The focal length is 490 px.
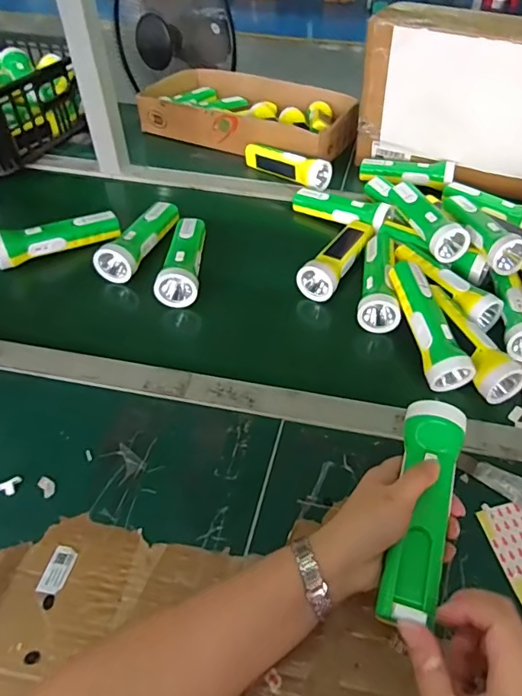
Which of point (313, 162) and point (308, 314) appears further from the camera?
point (313, 162)

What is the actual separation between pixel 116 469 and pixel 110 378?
112 millimetres

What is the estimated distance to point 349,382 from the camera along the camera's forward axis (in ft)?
2.166

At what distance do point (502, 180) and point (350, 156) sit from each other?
29.6 centimetres

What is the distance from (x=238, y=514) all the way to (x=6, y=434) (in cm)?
25.2

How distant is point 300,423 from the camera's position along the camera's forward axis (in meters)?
0.524

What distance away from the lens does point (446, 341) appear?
542 mm

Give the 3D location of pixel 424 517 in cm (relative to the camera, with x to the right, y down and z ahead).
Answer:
(12.8, 12.9, 37.7)

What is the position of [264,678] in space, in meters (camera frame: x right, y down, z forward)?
(0.007, 0.237, 0.383)

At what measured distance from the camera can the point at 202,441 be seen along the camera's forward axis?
519mm

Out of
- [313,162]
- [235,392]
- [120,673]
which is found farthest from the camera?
[313,162]

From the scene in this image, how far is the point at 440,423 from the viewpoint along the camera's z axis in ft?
1.352

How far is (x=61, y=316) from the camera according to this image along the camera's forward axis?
737 millimetres

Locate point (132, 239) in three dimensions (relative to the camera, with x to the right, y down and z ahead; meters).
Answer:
(-0.176, -0.157, 0.707)

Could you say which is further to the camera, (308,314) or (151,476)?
(308,314)

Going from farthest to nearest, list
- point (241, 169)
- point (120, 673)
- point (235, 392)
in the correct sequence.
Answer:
point (241, 169)
point (235, 392)
point (120, 673)

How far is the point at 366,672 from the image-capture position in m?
0.378

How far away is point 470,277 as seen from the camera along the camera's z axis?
2.094ft

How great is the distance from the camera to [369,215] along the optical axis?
73.0 cm

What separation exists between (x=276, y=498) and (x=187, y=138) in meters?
0.772

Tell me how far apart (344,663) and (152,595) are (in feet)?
0.523

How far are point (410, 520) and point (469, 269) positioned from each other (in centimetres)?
40.1

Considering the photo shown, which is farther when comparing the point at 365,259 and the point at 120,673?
the point at 365,259
